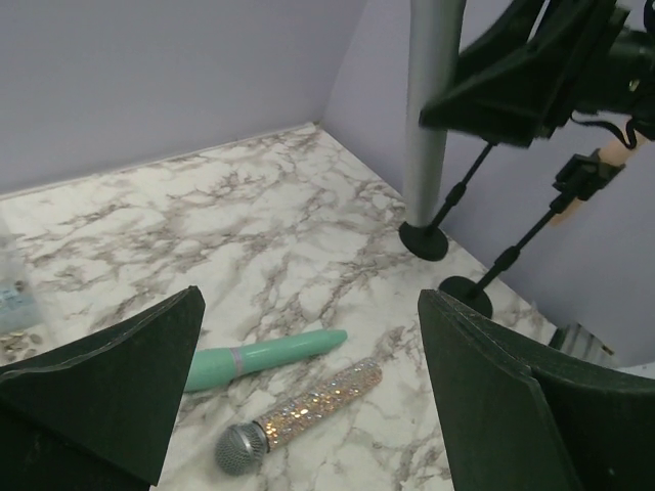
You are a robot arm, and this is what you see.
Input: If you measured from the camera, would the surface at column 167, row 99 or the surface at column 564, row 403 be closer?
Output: The surface at column 564, row 403.
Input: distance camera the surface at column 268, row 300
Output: Around 59.7 centimeters.
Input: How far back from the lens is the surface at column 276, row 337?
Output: Around 56.0 centimeters.
